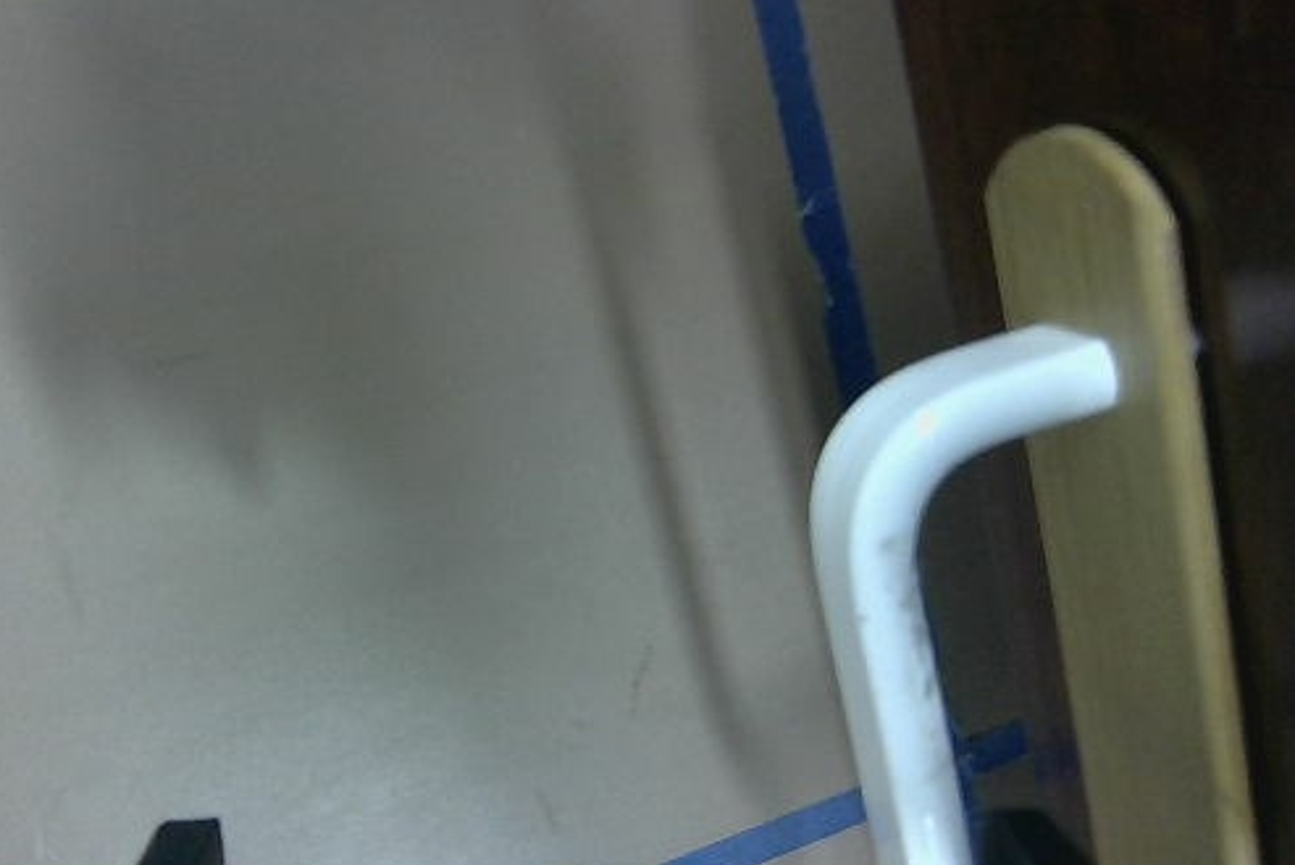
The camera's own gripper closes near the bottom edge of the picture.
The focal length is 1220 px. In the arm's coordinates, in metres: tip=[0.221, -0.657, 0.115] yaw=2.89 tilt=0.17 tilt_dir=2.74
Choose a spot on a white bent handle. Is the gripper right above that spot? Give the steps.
White bent handle: pixel (910, 634)
Where the gripper would land: (465, 585)
Error right in the image ≈ 0.046 m
Error up in the image ≈ 0.023 m (as if seen from straight overhead; perspective puts the point's pixel below the landing spot)
Image right, in the arm's axes = (cos(yaw), sin(yaw)) = (cos(2.89), sin(2.89)) = (-0.969, 0.249)
Image up, in the arm's axes = (-sin(yaw), cos(yaw)) = (-0.249, -0.969)
Move = error right · image right + error up · image up = 0.046 · (-0.969, 0.249) + 0.023 · (-0.249, -0.969) = (-0.050, -0.011) m
Goal = tip + move = (0.221, -0.657) + (-0.050, -0.011) = (0.171, -0.668) m
Distance to move = √((-0.050)² + (-0.011)²) = 0.051 m
Lined up (within 0.02 m)? 0.051 ≥ 0.02, so no
